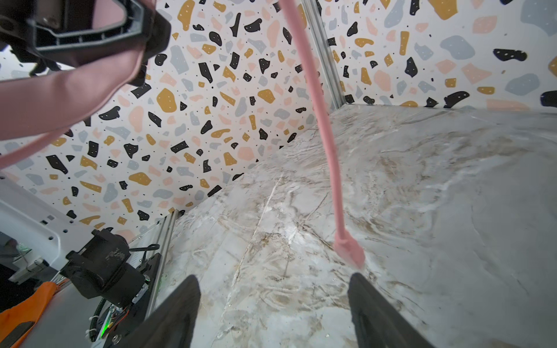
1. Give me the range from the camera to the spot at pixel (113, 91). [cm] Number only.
12.3
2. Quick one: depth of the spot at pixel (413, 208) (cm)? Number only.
27.9
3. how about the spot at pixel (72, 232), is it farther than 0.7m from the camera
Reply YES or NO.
NO
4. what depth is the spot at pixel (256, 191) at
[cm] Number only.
52.9
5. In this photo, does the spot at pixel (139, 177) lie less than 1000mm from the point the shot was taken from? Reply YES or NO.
YES
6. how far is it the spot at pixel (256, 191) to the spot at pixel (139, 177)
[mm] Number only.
416
